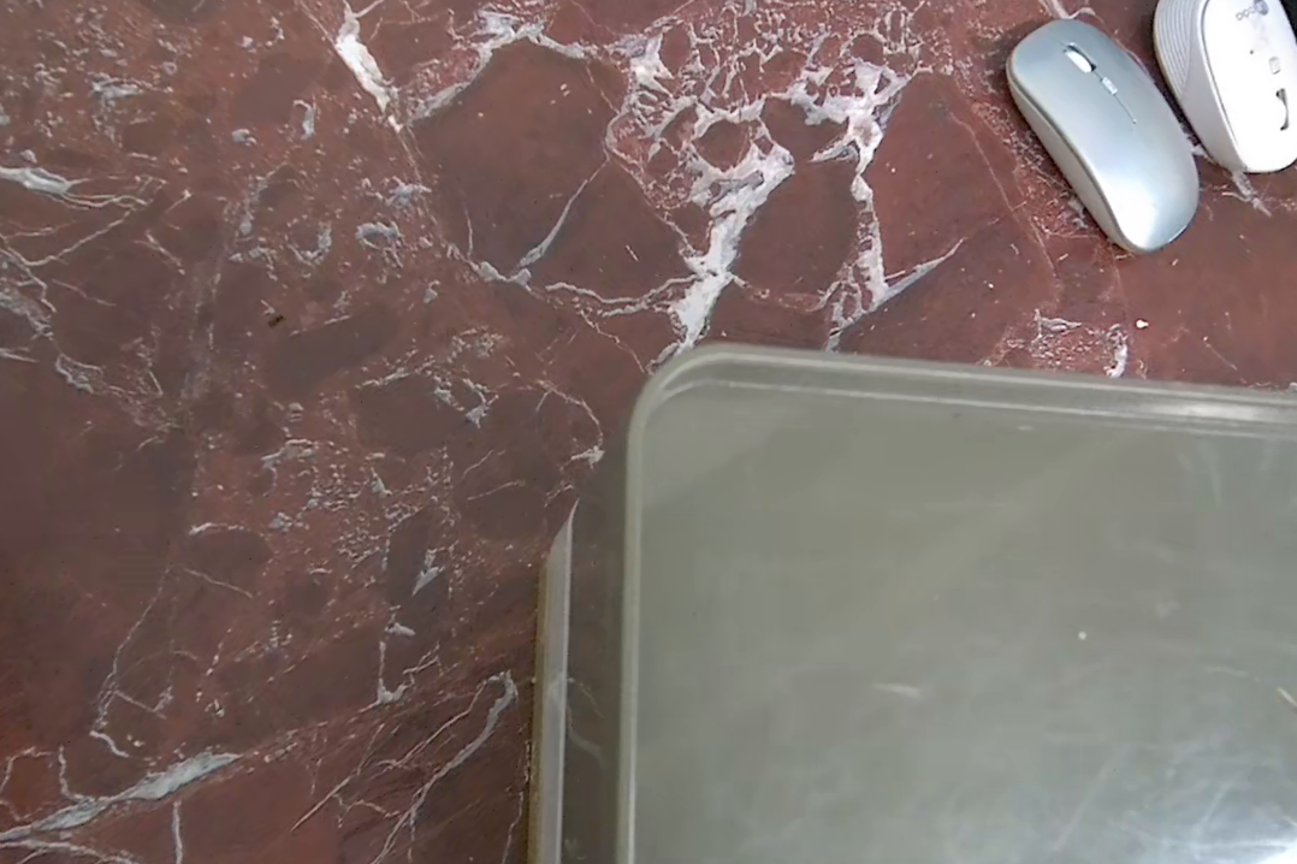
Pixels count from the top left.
Pulling the white mouse at (1224, 33) toward the side edge of the photo it's farthest from: right or left? Answer: Left.
When adding a border on one side to centre the silver mouse at (1095, 107), which side is left without a border, left or right? Answer: Left.
If only the left half of the picture were kept, would the white mouse at (1224, 33) be cropped out? Answer: Yes.
